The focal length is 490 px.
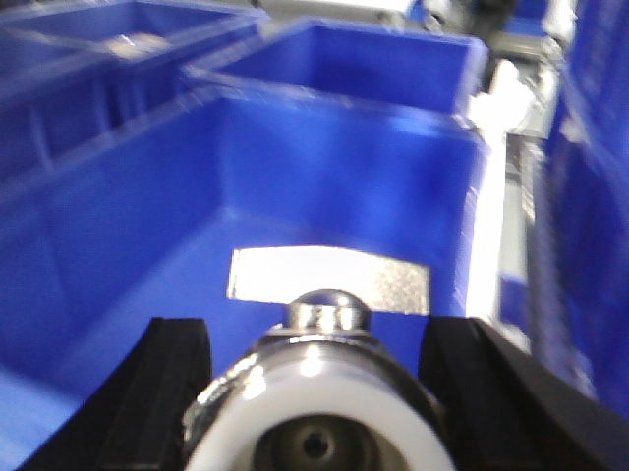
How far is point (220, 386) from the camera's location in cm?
9.8

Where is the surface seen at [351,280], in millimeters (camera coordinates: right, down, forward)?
(13, 21, 170)

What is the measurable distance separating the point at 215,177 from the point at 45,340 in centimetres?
27.0

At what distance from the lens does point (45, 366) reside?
394 millimetres

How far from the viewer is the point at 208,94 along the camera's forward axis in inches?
21.76

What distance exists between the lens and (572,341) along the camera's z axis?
509 mm

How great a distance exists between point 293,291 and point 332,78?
0.862 meters

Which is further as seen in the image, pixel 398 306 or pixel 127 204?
pixel 127 204

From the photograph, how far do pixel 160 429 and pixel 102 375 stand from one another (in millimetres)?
372

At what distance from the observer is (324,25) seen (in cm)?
93.8

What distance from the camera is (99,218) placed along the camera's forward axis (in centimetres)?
42.7

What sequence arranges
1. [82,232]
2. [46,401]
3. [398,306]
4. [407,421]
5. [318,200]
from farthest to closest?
[318,200] → [82,232] → [46,401] → [398,306] → [407,421]

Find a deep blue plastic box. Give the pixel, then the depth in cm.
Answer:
[344, 177], 56.7 cm

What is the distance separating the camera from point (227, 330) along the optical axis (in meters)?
0.455

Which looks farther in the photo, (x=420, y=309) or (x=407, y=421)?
(x=420, y=309)

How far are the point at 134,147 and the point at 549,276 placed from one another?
513 millimetres

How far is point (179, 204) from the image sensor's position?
1.784 feet

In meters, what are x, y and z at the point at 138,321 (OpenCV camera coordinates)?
(-0.164, 0.095, 0.449)
